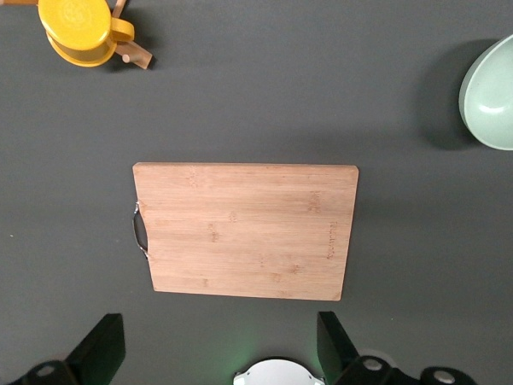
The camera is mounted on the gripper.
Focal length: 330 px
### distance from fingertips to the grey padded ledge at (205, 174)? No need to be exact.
I can't spot any grey padded ledge.

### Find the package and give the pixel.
The camera can't see the package from here.

### Does this frame include the cutting board?
Yes

